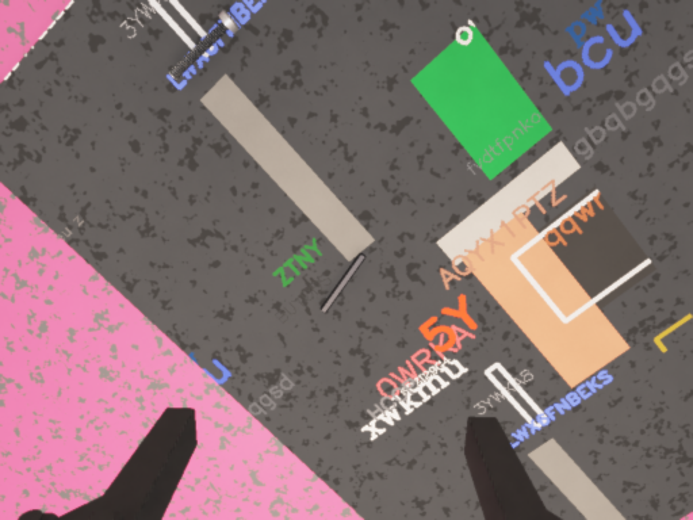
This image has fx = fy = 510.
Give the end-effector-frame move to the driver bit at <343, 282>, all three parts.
right 0.001 m; up 0.010 m; forward 0.107 m
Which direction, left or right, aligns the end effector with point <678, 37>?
right
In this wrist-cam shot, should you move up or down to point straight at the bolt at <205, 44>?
up
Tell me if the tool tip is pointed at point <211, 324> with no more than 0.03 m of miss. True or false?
false
